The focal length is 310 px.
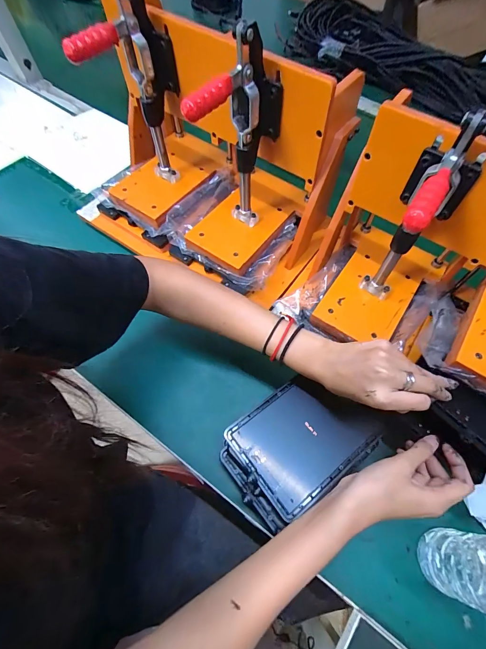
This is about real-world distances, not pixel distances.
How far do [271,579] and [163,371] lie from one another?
0.928 feet

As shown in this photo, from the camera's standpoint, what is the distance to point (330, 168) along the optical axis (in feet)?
1.341

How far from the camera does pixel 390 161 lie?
327 millimetres

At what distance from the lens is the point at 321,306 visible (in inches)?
16.14

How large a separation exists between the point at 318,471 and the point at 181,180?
47.9cm

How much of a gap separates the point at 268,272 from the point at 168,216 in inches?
6.90

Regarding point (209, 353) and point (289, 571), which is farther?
point (209, 353)

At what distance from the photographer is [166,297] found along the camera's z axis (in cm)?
35.8

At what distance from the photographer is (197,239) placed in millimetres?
476

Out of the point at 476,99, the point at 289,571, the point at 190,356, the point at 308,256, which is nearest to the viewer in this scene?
the point at 289,571

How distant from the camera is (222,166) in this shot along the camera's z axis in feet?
1.812

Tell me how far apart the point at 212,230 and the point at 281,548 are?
16.30 inches

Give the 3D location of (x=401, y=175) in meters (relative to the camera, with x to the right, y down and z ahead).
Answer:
(0.172, -0.159, 0.329)

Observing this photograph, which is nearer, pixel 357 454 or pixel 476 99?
pixel 357 454

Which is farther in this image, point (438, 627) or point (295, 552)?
point (438, 627)

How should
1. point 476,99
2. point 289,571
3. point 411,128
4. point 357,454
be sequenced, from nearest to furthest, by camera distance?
point 289,571 → point 411,128 → point 357,454 → point 476,99

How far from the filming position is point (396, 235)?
336 millimetres

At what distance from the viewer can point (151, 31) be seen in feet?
1.319

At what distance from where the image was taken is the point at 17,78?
31.50 inches

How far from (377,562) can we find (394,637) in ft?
0.206

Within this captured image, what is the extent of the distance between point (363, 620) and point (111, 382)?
1.320 ft

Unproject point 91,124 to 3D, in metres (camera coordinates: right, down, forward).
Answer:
(-0.328, -0.437, 0.732)

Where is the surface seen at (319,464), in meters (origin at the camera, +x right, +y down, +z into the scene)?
(0.088, 0.159, 0.333)
